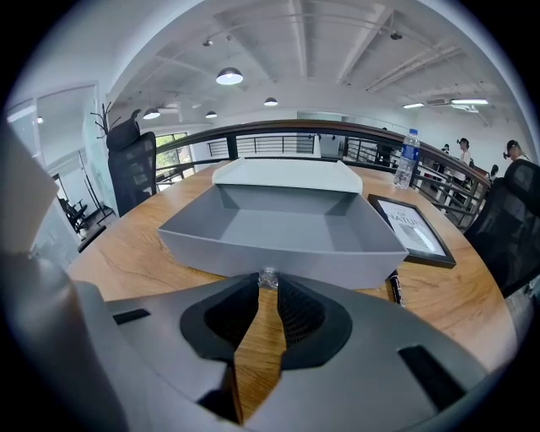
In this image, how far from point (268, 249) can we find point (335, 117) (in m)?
6.463

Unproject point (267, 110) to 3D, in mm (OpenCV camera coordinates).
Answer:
(-101, -4492, 4692)

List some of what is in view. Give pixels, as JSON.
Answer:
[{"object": "tiny shiny knob", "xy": [267, 277]}]

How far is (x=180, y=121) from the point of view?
3594mm

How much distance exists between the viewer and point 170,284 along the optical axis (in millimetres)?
120

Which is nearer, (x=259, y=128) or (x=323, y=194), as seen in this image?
(x=323, y=194)

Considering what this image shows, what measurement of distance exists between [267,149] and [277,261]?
261.24 inches

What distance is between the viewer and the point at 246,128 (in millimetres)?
712

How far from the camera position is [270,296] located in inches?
4.49

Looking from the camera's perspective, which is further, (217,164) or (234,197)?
(217,164)

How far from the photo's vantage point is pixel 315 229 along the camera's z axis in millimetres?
186

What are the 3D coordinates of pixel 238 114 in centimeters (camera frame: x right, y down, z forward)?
(-148.7, -462.5, 496.5)

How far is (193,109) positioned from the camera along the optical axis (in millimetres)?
3859

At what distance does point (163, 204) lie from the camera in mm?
298

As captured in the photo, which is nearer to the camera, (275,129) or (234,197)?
(234,197)

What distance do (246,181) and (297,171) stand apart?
94mm

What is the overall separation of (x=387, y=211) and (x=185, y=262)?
0.380 metres

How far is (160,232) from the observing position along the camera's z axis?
0.118 meters
